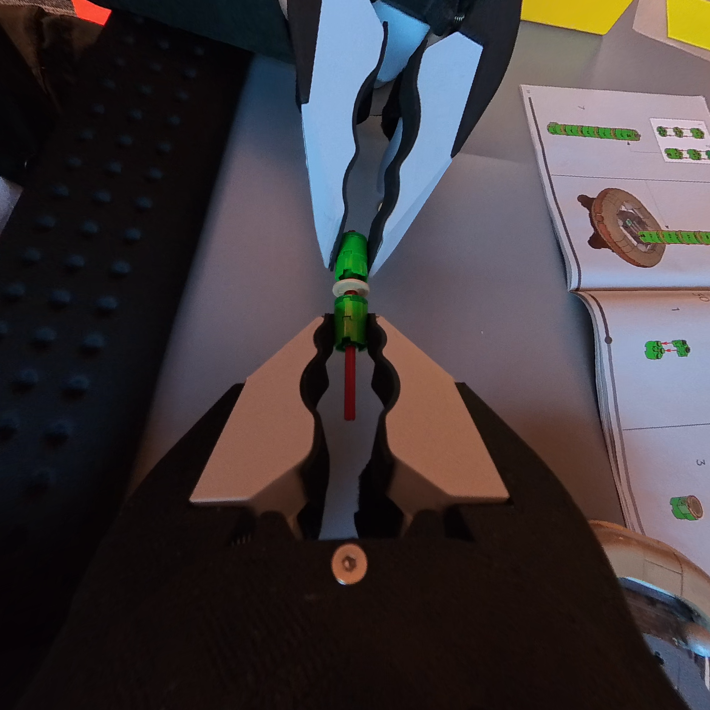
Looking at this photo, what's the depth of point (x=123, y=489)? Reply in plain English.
Relative to the camera, point (x=123, y=489) sits at a depth of 15.7 centimeters.
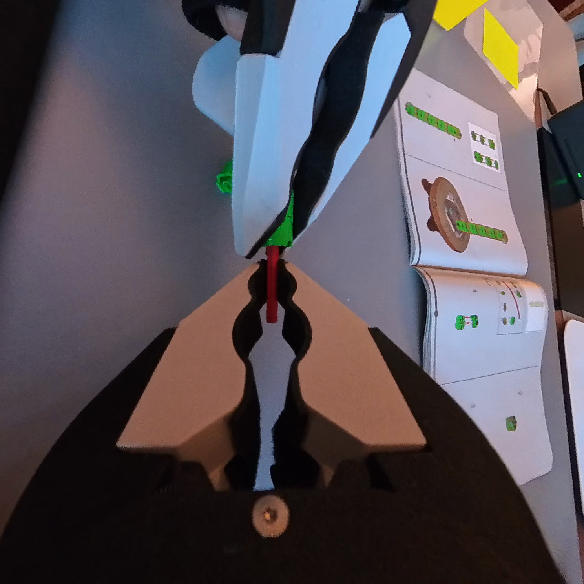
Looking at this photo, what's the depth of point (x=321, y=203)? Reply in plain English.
Relative to the camera, point (x=321, y=203) sits at a depth of 13.2 centimeters.
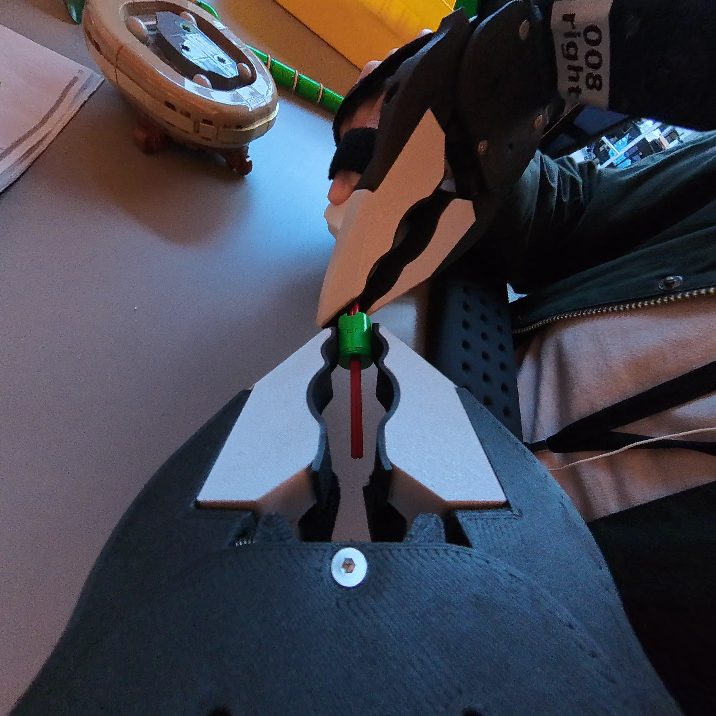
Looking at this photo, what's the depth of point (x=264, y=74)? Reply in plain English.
Relative to the camera, point (x=264, y=74) sits at a depth of 20.3 centimeters.
